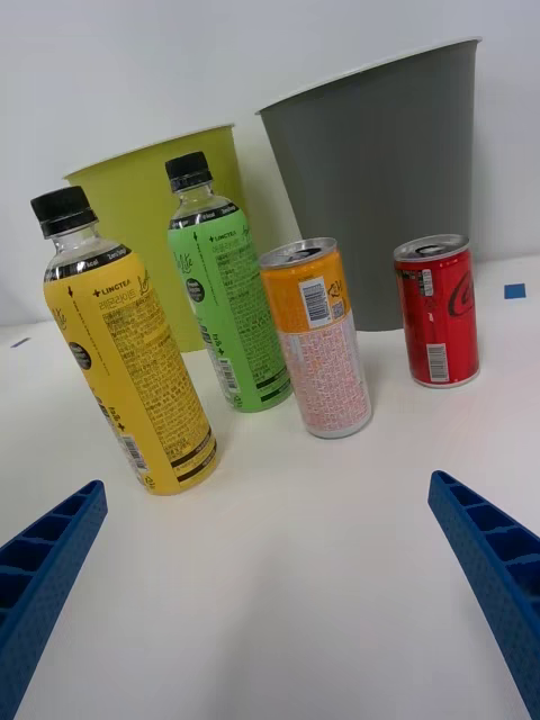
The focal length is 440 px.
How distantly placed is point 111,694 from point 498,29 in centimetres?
60.6

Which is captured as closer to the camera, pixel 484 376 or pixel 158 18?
pixel 484 376

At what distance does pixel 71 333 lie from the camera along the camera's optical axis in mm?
255

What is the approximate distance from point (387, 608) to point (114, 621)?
14.4cm

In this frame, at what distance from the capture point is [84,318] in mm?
249

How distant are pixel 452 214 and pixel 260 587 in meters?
0.35

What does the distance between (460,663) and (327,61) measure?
21.78 inches

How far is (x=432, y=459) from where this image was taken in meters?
0.28

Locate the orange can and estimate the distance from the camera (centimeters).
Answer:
(316, 335), 27.9 centimeters

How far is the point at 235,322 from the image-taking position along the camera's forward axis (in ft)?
1.12

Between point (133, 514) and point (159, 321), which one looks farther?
point (133, 514)

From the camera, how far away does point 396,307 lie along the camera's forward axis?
430 millimetres

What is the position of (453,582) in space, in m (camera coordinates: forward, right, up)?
(0.203, 0.086, -0.103)

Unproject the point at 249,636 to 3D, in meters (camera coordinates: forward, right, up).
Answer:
(0.207, -0.009, -0.130)

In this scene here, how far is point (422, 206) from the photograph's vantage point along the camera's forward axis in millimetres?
383

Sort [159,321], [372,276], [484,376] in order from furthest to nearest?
[372,276], [484,376], [159,321]

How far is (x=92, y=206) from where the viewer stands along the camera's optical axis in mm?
464

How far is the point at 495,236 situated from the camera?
1.712 ft
